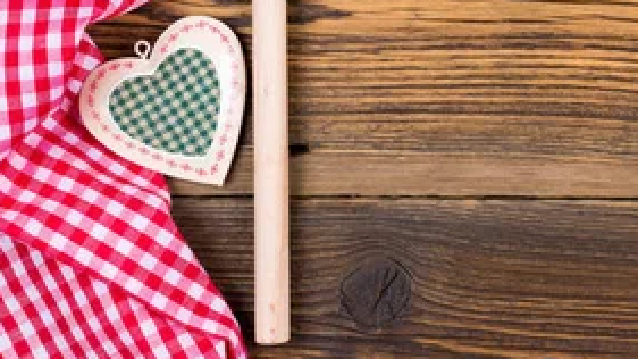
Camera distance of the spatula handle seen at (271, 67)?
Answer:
685 mm
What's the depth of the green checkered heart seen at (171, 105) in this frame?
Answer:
698 mm
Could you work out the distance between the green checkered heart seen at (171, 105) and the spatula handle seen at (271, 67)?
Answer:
42 mm
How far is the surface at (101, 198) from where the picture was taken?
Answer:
689 mm
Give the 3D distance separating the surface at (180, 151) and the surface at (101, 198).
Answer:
32 mm
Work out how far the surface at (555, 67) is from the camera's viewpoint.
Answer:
701 mm
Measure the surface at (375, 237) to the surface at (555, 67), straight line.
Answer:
89 mm
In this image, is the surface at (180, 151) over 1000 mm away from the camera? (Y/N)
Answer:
N
